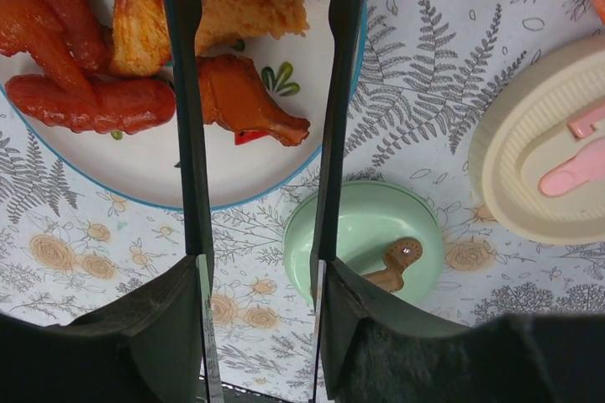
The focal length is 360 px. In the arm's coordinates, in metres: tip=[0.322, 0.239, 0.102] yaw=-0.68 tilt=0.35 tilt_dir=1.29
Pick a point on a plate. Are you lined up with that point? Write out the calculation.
Plate: pixel (130, 165)
Where the gripper would land: (281, 167)
Error right in the picture ~ -0.099 m
Error up in the picture ~ -0.008 m
Picture right, in the arm's axes = (cos(yaw), sin(yaw)) = (cos(-0.68), sin(-0.68)) = (0.778, -0.629)
Picture up, in the arm's axes = (-sin(yaw), cos(yaw)) = (0.629, 0.778)
Move = error right * picture right + error up * picture up = -0.099 * (0.778, -0.629) + (-0.008) * (0.629, 0.778) = (-0.082, 0.056) m
Goal = tip + move = (0.322, 0.239) + (-0.082, 0.056) = (0.240, 0.295) m
Distance to move = sqrt((-0.082)**2 + 0.056**2) = 0.099 m
Lined up (within 0.02 m)? 0.099 >= 0.02, so no
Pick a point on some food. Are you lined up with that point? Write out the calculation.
Food: pixel (234, 18)
Where the gripper would land: (281, 167)
Error right in the picture ~ -0.020 m
Error up in the picture ~ 0.080 m
Picture right, in the arm's axes = (cos(yaw), sin(yaw)) = (cos(-0.68), sin(-0.68)) = (0.778, -0.629)
Picture up, in the arm's axes = (-sin(yaw), cos(yaw)) = (0.629, 0.778)
Move = error right * picture right + error up * picture up = -0.020 * (0.778, -0.629) + 0.080 * (0.629, 0.778) = (0.035, 0.075) m
Goal = tip + move = (0.322, 0.239) + (0.035, 0.075) = (0.357, 0.314) m
Distance to move = sqrt(0.035**2 + 0.075**2) = 0.083 m
Lined up (within 0.02 m)? 0.083 >= 0.02, so no
